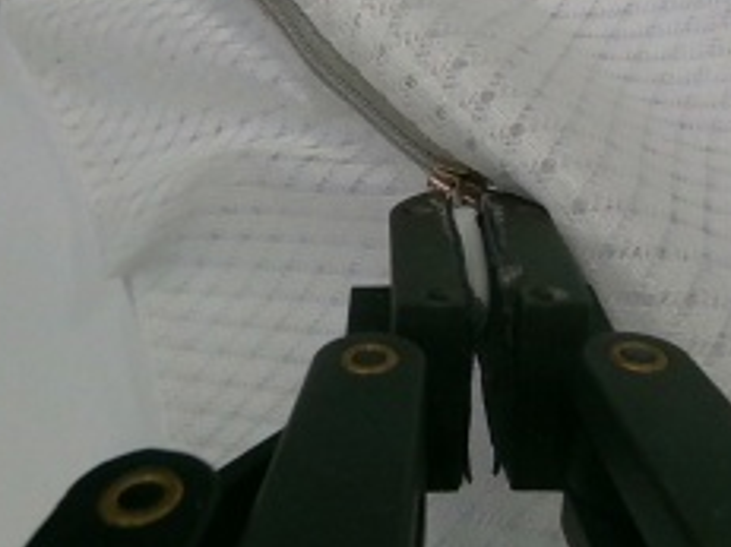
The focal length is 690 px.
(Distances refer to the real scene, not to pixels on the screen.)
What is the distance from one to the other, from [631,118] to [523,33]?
0.03m

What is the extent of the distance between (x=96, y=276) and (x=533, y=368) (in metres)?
0.12

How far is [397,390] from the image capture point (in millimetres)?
68

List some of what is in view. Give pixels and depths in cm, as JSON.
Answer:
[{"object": "zipper tape", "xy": [292, 23], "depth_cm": 13.1}]

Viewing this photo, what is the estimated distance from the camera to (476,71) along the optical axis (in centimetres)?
10.5

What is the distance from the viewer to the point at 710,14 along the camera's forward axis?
0.13m

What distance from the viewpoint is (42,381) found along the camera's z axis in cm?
16.4

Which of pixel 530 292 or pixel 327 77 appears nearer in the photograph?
pixel 530 292

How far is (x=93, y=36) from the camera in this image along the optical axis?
0.599ft

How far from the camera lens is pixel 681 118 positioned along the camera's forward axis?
126 mm

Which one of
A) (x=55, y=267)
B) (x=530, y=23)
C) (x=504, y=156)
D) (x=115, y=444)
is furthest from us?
(x=55, y=267)

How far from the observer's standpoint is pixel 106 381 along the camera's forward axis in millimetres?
158

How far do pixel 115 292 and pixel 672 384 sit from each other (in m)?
0.13

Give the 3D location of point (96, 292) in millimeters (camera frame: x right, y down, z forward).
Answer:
(-62, 4, 166)

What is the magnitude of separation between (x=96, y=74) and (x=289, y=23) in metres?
0.08

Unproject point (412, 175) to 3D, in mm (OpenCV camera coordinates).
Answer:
(9, -19, 130)

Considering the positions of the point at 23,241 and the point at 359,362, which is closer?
the point at 359,362

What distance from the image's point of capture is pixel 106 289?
0.542 ft
